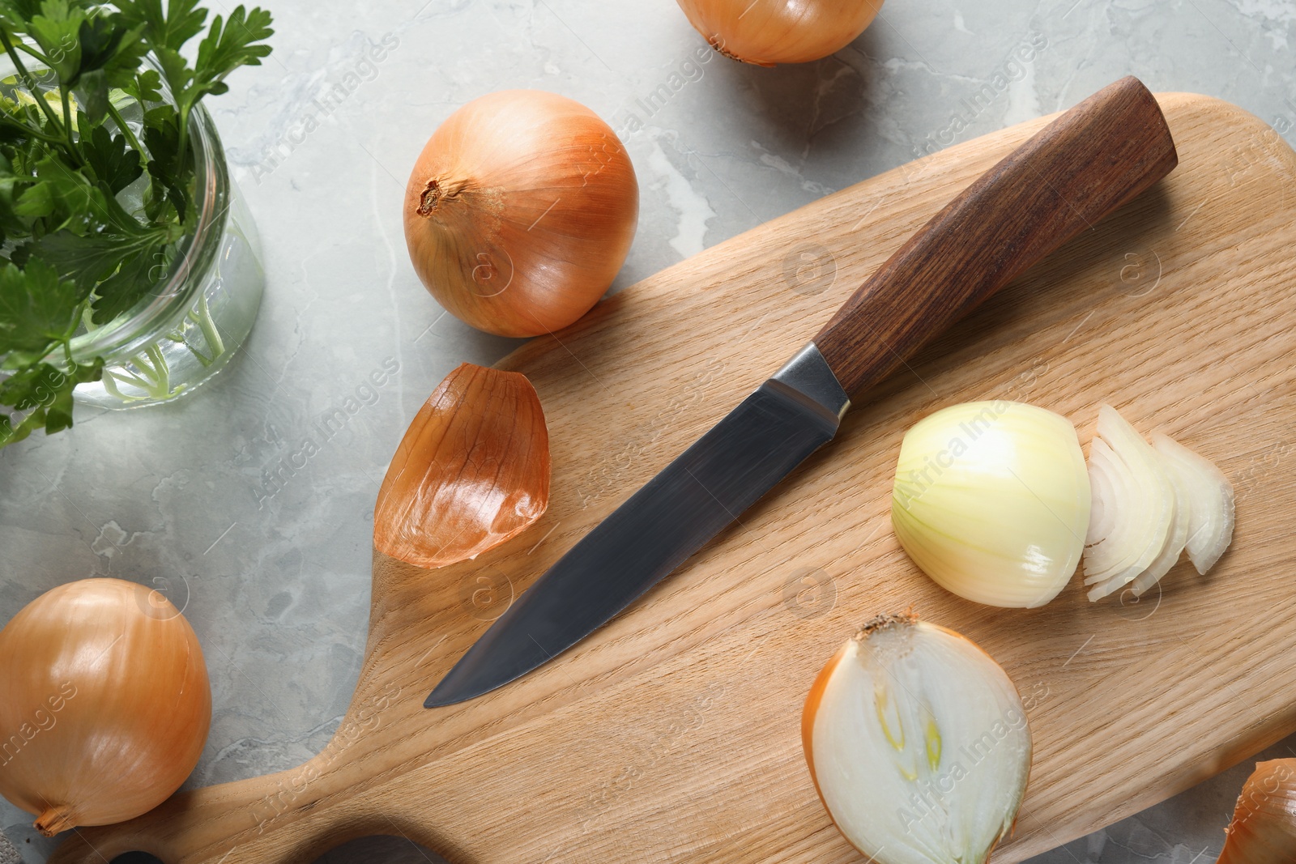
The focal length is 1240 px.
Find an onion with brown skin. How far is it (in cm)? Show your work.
Location: (520, 211)
Edges: (481, 328), (559, 97)
Size in pixels = √((559 − 481)² + (328 − 97)²) = 244 px
Actual size ≈ 6.7 cm
Distance = focal length × actual size ÷ size in pixels = 1240 × 6.7 ÷ 244 = 34.0 cm
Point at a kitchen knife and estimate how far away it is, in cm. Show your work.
Location: (833, 373)
Edges: (429, 705), (1155, 99)
Size in pixels = √((1155 − 429)² + (705 − 99)²) = 946 px
Actual size ≈ 27.2 cm
Distance = focal length × actual size ÷ size in pixels = 1240 × 27.2 ÷ 946 = 35.7 cm
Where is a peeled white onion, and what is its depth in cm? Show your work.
Location: (993, 501)
Edges: (944, 408), (1045, 602)
Size in pixels = √((1045 − 944)² + (602 − 408)²) = 219 px
Actual size ≈ 6.0 cm
Distance = focal length × actual size ÷ size in pixels = 1240 × 6.0 ÷ 219 = 34.0 cm
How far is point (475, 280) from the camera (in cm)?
34.4
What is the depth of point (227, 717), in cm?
38.2
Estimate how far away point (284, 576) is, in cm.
38.7
